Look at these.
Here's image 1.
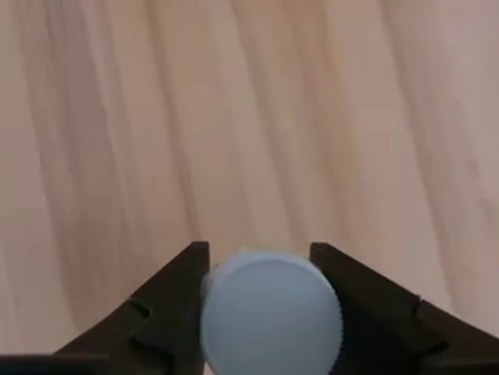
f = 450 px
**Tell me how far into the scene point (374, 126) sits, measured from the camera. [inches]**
Approximately 7 inches.

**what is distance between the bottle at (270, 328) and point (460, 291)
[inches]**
Approximately 5 inches.

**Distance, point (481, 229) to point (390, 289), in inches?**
Approximately 5 inches.

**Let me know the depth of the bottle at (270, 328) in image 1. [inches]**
Approximately 3 inches.

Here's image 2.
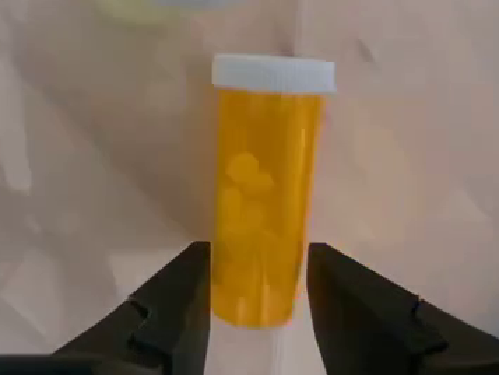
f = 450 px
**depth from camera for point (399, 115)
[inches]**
Approximately 5 inches.

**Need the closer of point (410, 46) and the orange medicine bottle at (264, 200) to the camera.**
The orange medicine bottle at (264, 200).

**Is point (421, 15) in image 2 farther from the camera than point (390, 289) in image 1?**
Yes.

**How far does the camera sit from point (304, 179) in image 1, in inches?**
Approximately 7 inches.

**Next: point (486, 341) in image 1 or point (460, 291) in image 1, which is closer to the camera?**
Point (486, 341) in image 1.

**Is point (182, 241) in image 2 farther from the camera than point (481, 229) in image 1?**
No.

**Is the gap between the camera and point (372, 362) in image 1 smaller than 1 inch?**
No.

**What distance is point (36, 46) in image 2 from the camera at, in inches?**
Approximately 4 inches.

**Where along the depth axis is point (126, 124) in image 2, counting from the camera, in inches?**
Approximately 4 inches.

